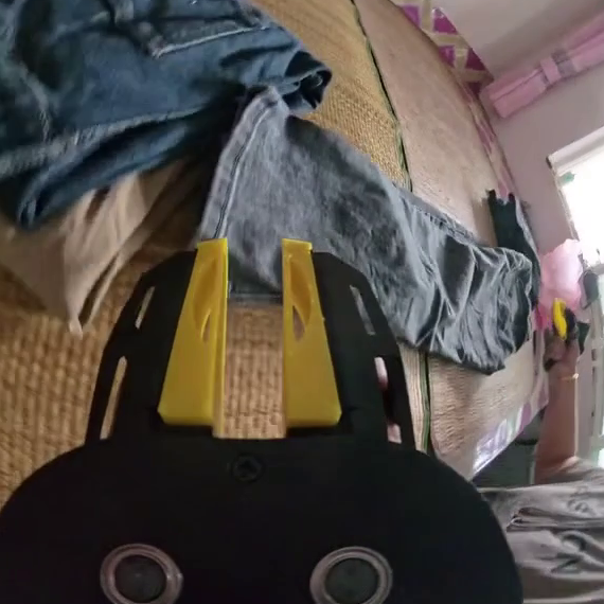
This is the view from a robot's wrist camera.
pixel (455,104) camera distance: 59.1 in
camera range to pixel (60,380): 9.2 in
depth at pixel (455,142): 46.4 in
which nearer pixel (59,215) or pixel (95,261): pixel (59,215)
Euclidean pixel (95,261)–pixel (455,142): 59.0 in
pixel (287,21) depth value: 20.9 in
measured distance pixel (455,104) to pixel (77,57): 81.7 in
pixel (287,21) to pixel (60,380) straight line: 34.2 in
